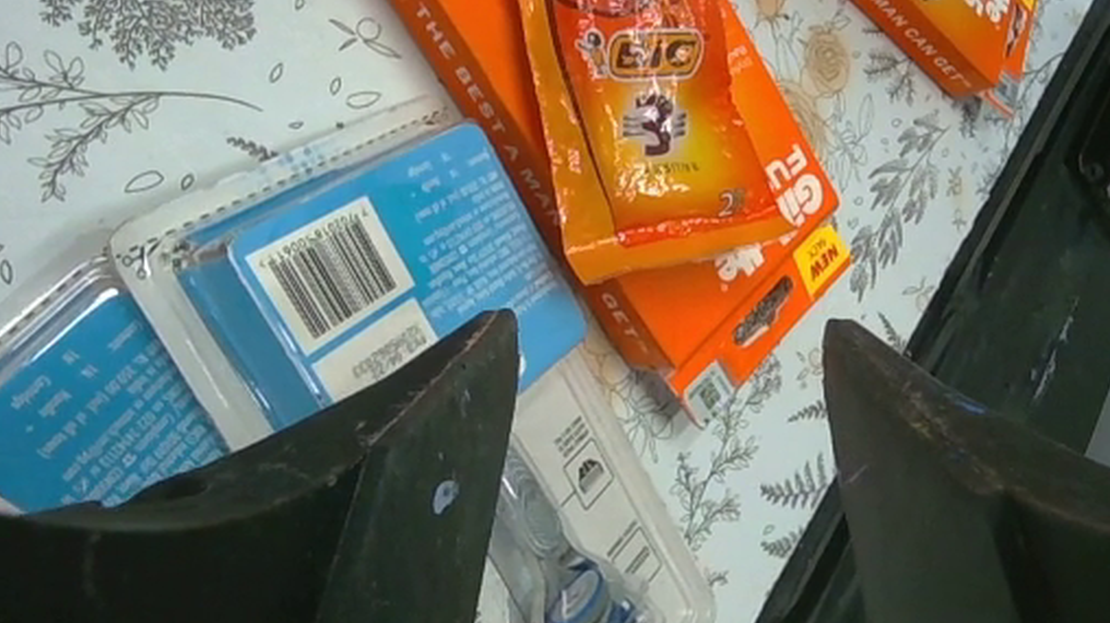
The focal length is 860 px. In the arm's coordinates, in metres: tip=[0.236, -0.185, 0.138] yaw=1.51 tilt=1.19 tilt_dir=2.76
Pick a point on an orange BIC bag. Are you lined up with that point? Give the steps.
Orange BIC bag: pixel (660, 184)
Where the gripper would land if lowered straight down: (414, 362)
Error right in the picture: about 0.051 m
Error up in the picture: about 0.050 m
Picture right, in the arm's axes = (cos(yaw), sin(yaw)) = (cos(1.51), sin(1.51)) = (0.061, 0.998)
Picture up, in the arm's axes = (-sin(yaw), cos(yaw)) = (-0.998, 0.061)
Move = error right * picture right + error up * picture up = 0.051 * (0.061, 0.998) + 0.050 * (-0.998, 0.061) = (-0.047, 0.054) m
Goal = tip + move = (0.236, -0.185) + (-0.047, 0.054) = (0.189, -0.131) m
Distance to move = sqrt((-0.047)^2 + 0.054^2) = 0.072 m
Lined up (within 0.02 m)? 0.072 >= 0.02, so no
